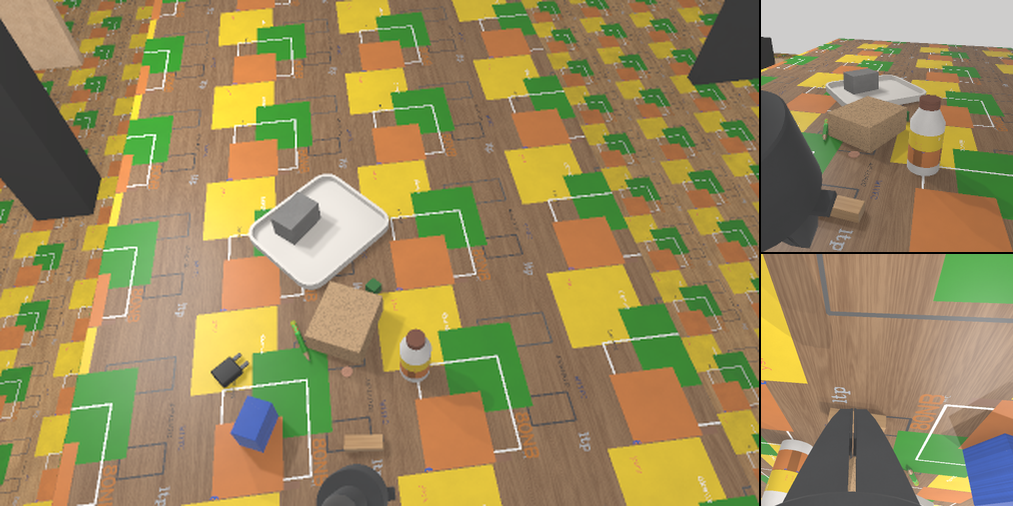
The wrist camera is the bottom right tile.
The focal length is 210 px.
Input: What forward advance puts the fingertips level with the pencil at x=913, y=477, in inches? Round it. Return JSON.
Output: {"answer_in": 4}
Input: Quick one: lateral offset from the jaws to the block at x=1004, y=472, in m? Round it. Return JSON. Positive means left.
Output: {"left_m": -0.15}
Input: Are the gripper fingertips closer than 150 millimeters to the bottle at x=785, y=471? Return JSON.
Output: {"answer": false}
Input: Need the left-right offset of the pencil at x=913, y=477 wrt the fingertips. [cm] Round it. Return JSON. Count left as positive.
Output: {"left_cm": -10}
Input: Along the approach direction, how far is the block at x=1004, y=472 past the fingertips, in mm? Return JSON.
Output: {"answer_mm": 18}
